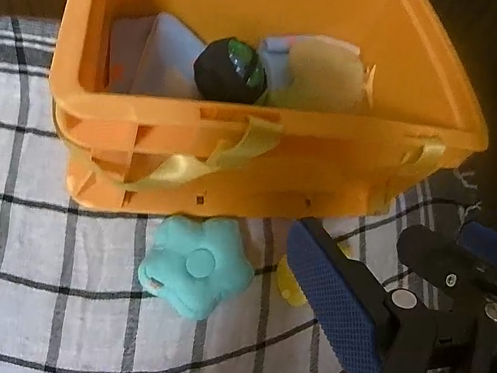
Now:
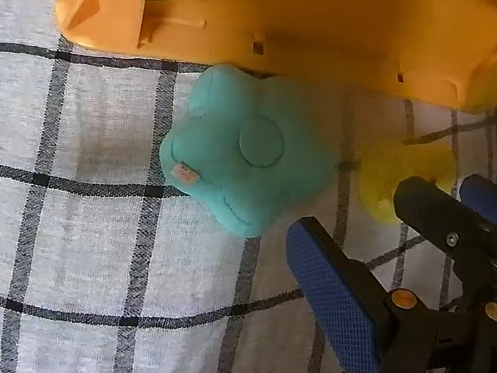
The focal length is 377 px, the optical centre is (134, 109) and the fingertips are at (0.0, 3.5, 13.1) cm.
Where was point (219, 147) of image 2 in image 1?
[174, 268]
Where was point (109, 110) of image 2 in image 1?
[105, 246]
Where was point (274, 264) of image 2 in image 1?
[217, 336]
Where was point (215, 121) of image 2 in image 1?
[171, 252]
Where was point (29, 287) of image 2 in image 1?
[59, 356]
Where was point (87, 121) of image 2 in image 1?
[91, 253]
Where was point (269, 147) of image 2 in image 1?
[205, 267]
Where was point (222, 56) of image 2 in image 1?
[175, 208]
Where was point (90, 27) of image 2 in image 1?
[91, 194]
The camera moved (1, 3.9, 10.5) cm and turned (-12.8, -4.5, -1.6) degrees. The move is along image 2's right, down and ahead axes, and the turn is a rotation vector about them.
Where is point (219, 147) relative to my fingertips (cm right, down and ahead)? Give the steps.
Match in image 1: (174, 268)
Lens distortion: too large to triangulate
Depth by eye ≈ 15.2 cm
Right of the camera = (x − centre x) × depth / focal length = (219 − 134) × 15.2 / 377 = 3.4 cm
Down from the camera = (y − centre y) × depth / focal length = (147 − 109) × 15.2 / 377 = 1.5 cm
From the fingertips = (right, down, depth) − fingertips = (3.4, 1.5, 15.2) − (0.0, 3.5, 13.1) = (3.4, -2.0, 2.1) cm
Would the fingertips close on that exact spot? no
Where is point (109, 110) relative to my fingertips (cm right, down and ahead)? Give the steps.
Match in image 1: (105, 246)
Lens distortion: too large to triangulate
Depth by eye ≈ 18.0 cm
Right of the camera = (x − centre x) × depth / focal length = (109 − 134) × 18.0 / 377 = -1.2 cm
Down from the camera = (y − centre y) × depth / focal length = (110 − 109) × 18.0 / 377 = 0.0 cm
From the fingertips = (right, down, depth) − fingertips = (-1.2, 0.0, 18.0) − (0.0, 3.5, 13.1) = (-1.2, -3.5, 4.9) cm
Would the fingertips close on that exact spot? no
